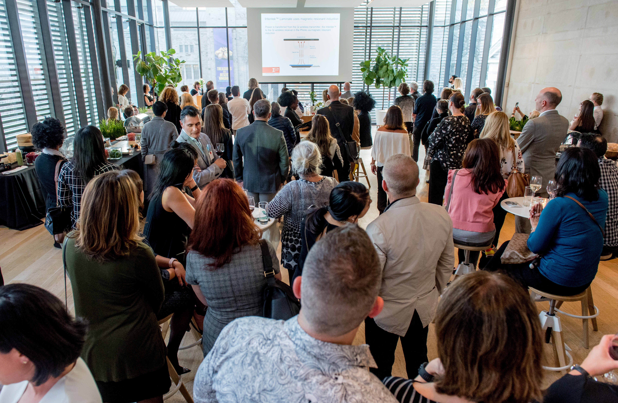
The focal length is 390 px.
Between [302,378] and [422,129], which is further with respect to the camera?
[422,129]

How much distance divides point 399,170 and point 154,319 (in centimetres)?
139

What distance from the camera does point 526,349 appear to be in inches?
40.1

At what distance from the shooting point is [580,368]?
1.16 m

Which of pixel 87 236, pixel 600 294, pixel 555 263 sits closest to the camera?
pixel 87 236

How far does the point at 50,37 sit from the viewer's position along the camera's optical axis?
686cm

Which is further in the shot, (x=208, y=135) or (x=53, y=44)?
(x=53, y=44)

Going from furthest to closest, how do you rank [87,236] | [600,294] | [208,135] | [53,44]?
[53,44], [208,135], [600,294], [87,236]

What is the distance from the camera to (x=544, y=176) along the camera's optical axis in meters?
4.45

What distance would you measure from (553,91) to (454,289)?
13.5 feet

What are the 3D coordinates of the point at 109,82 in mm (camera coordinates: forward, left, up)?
(8695, 4431, 2632)

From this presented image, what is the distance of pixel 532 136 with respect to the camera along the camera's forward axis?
431 centimetres

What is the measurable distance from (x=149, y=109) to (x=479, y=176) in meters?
7.35

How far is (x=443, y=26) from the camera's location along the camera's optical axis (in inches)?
507

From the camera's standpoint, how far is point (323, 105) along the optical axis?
827 centimetres

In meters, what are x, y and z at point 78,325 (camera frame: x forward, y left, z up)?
(1.22, 0.72, -0.39)

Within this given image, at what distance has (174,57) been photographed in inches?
460

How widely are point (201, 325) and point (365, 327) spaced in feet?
3.86

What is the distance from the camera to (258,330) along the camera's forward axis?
973 mm

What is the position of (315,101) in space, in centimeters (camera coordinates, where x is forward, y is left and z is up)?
(1012, -18, 257)

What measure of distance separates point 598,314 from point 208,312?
3.15m

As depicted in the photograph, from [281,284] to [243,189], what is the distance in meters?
1.15
